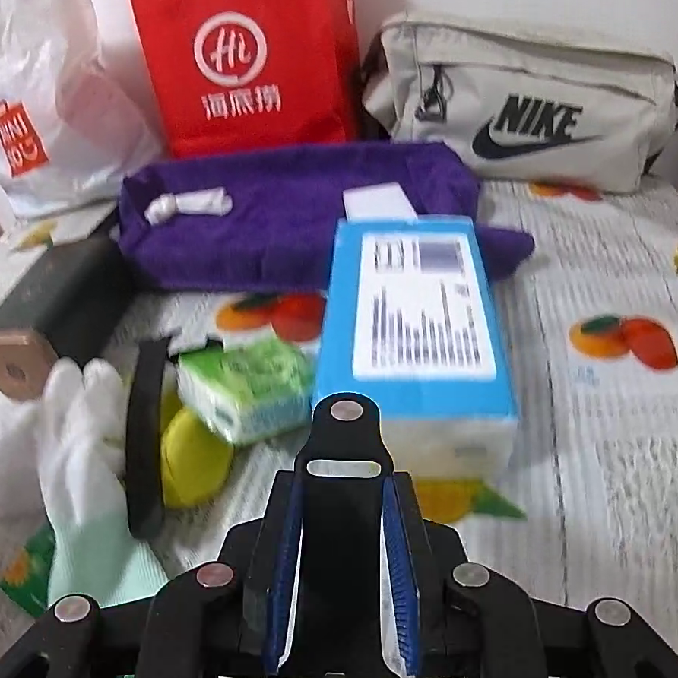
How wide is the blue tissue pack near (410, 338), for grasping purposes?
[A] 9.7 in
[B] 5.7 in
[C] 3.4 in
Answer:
[C]
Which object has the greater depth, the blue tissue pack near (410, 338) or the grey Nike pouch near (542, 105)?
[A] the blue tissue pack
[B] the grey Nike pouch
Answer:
[B]
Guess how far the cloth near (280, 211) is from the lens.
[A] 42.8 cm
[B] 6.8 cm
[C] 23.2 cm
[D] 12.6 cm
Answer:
[A]
